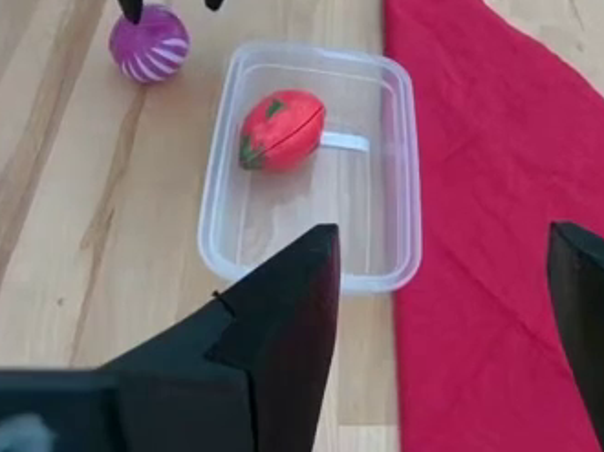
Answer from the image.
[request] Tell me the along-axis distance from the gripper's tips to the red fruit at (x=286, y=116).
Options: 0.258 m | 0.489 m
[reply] 0.258 m
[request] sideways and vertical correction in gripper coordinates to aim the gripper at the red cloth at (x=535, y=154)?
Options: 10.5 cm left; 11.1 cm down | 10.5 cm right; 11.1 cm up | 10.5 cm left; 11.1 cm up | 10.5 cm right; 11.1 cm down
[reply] 10.5 cm right; 11.1 cm down
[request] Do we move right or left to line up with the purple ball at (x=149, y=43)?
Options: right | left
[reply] left
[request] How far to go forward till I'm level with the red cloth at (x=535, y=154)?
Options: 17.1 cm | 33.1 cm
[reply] 33.1 cm
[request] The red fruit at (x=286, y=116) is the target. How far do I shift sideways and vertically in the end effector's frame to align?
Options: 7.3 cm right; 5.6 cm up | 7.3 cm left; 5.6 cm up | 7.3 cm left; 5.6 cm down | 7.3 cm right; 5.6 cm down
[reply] 7.3 cm left; 5.6 cm down
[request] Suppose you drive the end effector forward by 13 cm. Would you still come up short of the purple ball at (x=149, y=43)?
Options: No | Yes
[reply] Yes
